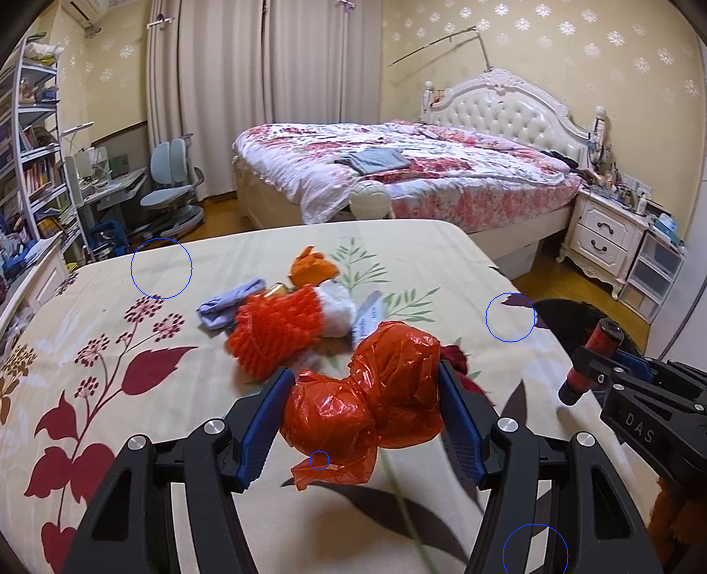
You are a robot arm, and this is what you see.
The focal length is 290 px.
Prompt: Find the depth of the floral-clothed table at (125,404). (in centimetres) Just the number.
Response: 16.8

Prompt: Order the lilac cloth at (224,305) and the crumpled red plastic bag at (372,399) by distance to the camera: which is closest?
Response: crumpled red plastic bag

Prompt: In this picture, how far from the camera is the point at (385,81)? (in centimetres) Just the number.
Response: 275.5

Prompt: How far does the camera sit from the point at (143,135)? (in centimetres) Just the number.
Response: 182.6

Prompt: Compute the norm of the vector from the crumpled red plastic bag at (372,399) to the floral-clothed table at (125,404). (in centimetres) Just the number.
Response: 21.9

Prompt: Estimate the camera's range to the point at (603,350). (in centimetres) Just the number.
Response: 13.0

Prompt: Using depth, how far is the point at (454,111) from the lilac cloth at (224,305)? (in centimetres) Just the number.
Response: 286.1

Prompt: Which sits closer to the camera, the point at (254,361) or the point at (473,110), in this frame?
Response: point at (254,361)

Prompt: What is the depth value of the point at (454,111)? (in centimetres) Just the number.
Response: 226.2

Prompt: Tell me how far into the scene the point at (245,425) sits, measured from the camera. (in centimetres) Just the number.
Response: 7.3

